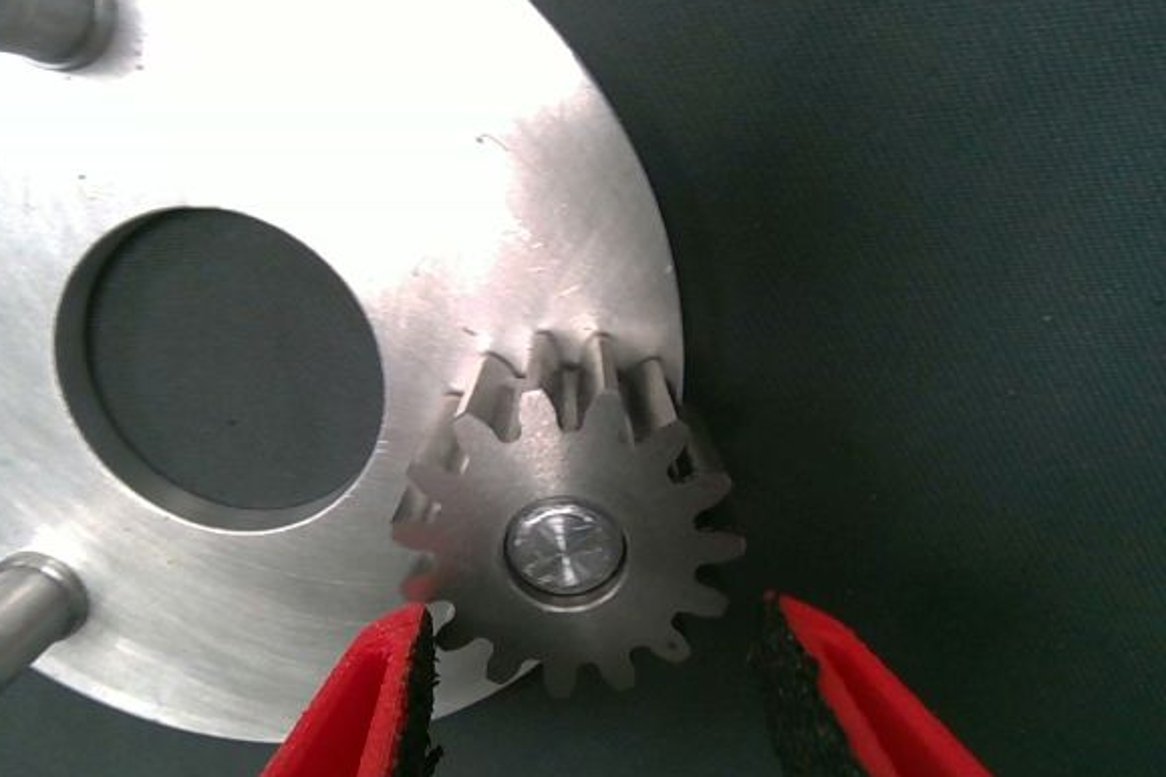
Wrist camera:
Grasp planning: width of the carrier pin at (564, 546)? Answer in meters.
0.014
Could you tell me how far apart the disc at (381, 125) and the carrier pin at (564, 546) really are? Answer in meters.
0.059
